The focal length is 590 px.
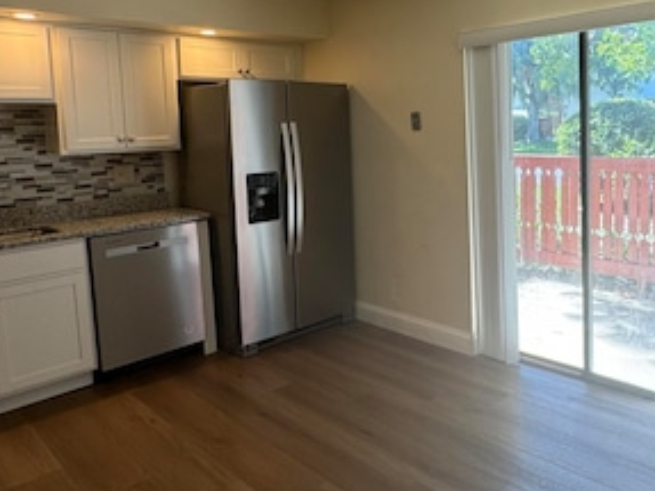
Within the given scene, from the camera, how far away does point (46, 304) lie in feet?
11.5

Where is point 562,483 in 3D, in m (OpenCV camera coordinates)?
(0.92, 0.91, 2.25)

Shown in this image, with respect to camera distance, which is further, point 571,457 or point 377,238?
point 377,238

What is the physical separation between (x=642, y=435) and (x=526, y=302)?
1.12 m

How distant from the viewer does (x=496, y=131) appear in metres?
3.17

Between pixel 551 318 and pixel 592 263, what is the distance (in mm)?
514

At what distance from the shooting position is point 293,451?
2.77m

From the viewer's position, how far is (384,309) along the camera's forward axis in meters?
4.16

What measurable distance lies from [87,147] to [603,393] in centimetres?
312

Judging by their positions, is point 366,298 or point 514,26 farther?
point 366,298

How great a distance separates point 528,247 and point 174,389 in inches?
82.3

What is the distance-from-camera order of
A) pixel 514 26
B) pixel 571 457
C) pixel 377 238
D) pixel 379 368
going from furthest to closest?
pixel 377 238, pixel 379 368, pixel 514 26, pixel 571 457

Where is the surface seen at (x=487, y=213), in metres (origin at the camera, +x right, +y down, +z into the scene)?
(0.95, -0.19, 3.35)

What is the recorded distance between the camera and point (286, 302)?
402 centimetres

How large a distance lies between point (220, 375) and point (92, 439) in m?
0.74

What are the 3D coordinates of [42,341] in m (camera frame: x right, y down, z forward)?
(-1.36, 0.44, 3.50)

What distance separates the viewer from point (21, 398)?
11.8ft

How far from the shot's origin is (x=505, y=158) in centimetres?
320

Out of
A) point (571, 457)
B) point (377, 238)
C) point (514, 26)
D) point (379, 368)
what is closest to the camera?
point (571, 457)

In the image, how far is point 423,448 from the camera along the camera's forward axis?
2.63 metres

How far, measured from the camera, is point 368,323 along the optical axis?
4.29 m

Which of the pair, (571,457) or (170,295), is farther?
(170,295)

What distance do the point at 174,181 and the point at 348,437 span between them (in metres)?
2.25
